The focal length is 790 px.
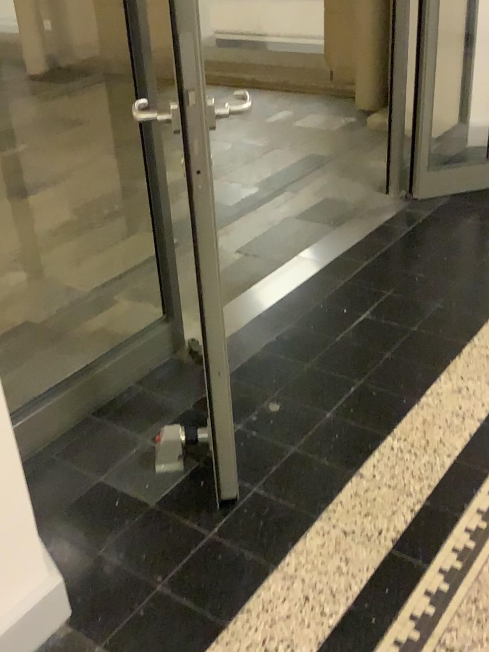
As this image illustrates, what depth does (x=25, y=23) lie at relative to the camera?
198cm

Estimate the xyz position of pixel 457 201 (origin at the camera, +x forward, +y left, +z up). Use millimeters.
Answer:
(3903, -1046, 610)

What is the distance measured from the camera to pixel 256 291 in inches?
126

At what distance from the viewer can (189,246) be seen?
174 cm

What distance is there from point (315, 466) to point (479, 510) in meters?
0.46

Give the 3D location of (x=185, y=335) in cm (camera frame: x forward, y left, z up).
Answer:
(278, 21, -3)

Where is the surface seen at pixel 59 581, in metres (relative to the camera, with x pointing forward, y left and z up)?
(1.87, 0.44, -0.60)

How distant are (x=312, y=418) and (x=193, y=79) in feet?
4.07

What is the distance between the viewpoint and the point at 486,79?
4334 mm

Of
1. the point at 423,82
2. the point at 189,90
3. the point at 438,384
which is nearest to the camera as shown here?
the point at 189,90

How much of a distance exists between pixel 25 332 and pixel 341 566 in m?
1.62

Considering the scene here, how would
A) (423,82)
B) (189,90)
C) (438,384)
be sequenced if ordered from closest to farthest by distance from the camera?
(189,90) → (438,384) → (423,82)

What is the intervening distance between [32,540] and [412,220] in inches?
101

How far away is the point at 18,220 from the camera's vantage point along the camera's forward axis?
215cm

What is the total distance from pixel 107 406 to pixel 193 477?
19.1 inches

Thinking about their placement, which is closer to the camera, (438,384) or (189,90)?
(189,90)

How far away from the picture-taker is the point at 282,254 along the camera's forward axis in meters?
3.52

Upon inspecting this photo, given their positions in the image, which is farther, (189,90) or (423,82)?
(423,82)

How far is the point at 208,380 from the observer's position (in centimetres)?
221

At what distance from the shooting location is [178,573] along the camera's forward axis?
1.94 metres

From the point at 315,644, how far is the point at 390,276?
182 centimetres

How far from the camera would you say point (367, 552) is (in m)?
1.97
